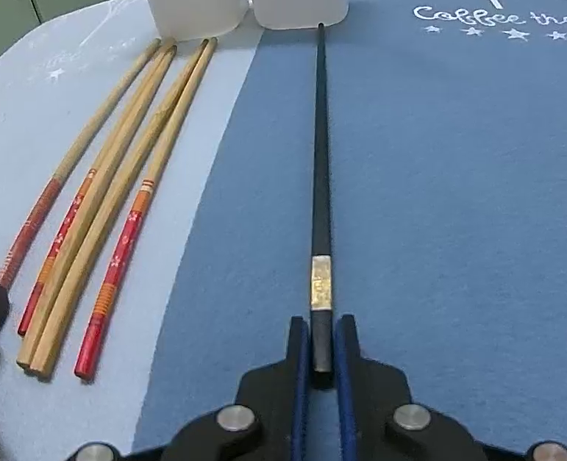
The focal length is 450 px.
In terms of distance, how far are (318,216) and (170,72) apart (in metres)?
0.170

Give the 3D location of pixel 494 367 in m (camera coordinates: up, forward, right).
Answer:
(-0.039, 0.112, 0.058)

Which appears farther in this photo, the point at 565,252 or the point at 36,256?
the point at 36,256

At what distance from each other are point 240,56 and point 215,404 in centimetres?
21.5

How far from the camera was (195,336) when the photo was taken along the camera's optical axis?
13.7 cm

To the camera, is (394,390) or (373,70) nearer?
(394,390)

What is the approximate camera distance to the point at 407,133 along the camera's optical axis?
0.613ft

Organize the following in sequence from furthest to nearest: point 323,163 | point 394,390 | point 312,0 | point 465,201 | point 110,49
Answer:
point 110,49
point 312,0
point 323,163
point 465,201
point 394,390

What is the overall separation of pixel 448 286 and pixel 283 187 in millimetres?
75

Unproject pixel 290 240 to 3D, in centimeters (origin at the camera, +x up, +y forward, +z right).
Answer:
(-0.3, 15.7, 0.3)

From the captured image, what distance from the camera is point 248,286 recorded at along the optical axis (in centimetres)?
14.7

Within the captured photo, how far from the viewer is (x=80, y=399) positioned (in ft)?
0.414

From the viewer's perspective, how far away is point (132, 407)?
123 millimetres

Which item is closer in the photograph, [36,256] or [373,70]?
[36,256]

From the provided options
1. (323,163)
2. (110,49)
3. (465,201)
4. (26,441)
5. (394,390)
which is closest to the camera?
(394,390)

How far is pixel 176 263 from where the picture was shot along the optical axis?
159mm

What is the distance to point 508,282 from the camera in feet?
0.423

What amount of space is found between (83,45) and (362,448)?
0.390 meters

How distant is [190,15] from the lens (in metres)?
0.284

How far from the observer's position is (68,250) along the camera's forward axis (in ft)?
0.544

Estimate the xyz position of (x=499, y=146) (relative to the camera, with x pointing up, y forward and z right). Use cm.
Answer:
(3.5, 17.2, 9.1)

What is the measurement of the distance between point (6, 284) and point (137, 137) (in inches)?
3.93
